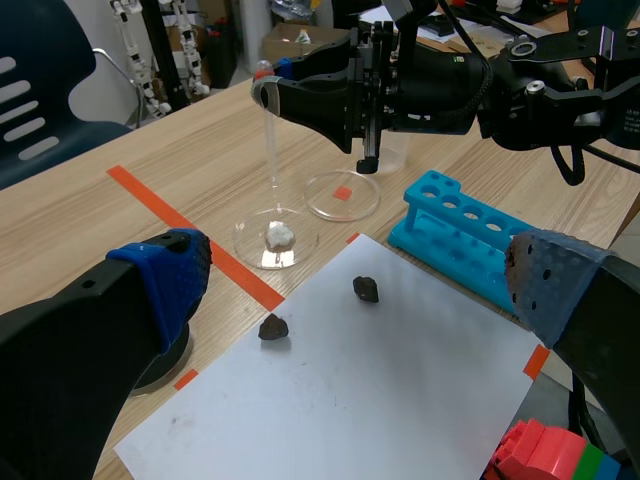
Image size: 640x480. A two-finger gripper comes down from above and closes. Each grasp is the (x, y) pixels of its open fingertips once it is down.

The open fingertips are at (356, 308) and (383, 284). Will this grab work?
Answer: Yes

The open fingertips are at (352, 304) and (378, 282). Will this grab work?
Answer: Yes

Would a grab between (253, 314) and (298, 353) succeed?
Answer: Yes

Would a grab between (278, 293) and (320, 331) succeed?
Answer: No

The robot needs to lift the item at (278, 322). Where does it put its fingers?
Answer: [[247, 339], [300, 328]]

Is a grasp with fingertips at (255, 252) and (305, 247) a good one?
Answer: No

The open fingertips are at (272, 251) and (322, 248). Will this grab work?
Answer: No

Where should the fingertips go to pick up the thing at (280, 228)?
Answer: [[257, 240], [302, 234]]

